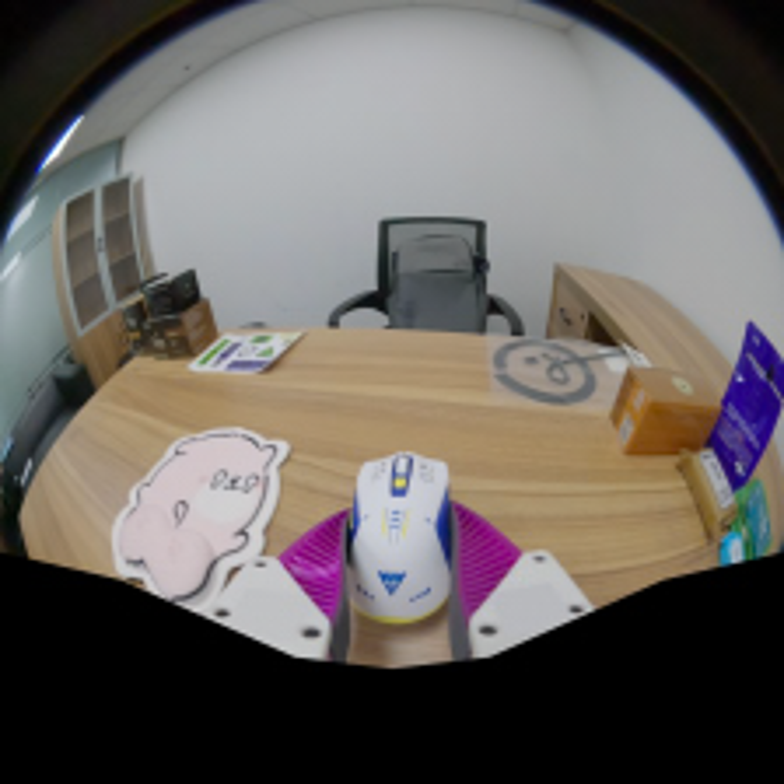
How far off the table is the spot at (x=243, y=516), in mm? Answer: 0 mm
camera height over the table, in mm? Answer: 223 mm
